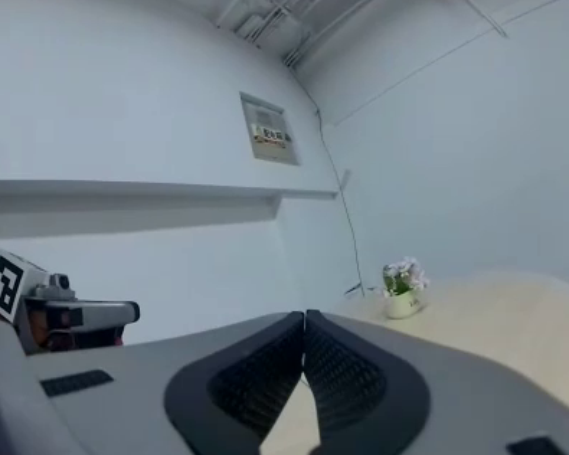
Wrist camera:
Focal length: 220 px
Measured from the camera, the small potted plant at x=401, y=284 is 0.642m away.
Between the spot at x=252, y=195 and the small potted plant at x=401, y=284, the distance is 0.989m.
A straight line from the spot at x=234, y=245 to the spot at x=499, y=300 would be 1.173m long.
